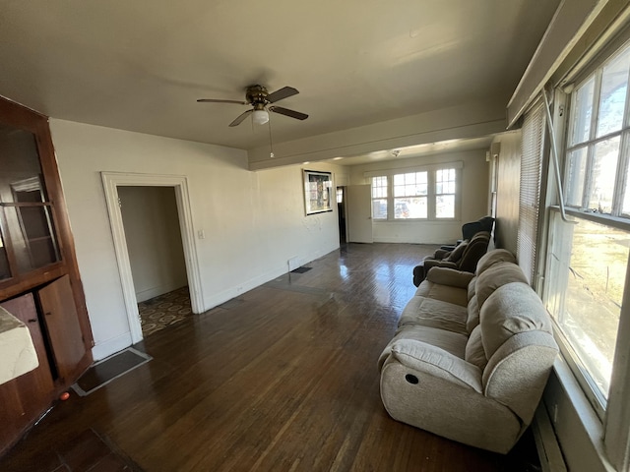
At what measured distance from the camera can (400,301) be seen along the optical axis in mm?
3645

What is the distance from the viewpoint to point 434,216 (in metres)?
7.04

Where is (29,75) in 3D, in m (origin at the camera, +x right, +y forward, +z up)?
(-1.75, 1.60, 0.98)

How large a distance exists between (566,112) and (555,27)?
20.8 inches

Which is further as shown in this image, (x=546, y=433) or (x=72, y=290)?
(x=72, y=290)

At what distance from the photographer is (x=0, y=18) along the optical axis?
1.12 metres

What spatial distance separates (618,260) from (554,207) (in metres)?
0.64

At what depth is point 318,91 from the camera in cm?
214

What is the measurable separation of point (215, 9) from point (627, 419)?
7.09 ft

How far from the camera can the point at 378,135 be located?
3146 mm

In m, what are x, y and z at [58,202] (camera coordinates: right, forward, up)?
(-2.31, 2.36, 0.31)

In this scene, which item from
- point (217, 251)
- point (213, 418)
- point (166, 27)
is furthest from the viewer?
point (217, 251)

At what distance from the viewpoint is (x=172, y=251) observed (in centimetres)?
478

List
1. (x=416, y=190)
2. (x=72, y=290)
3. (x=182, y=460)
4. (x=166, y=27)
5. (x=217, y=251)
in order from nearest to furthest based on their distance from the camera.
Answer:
(x=166, y=27) < (x=182, y=460) < (x=72, y=290) < (x=217, y=251) < (x=416, y=190)

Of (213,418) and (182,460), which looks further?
(213,418)

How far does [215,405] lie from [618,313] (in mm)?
2407

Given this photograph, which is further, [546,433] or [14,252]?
[14,252]

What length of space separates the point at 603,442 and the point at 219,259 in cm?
391

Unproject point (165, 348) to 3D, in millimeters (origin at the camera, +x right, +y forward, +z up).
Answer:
(-1612, 2830, -1219)

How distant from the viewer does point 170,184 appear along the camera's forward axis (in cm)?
332

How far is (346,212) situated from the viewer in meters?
8.01

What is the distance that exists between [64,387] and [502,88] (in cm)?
458

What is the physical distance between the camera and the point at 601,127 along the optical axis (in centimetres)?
115
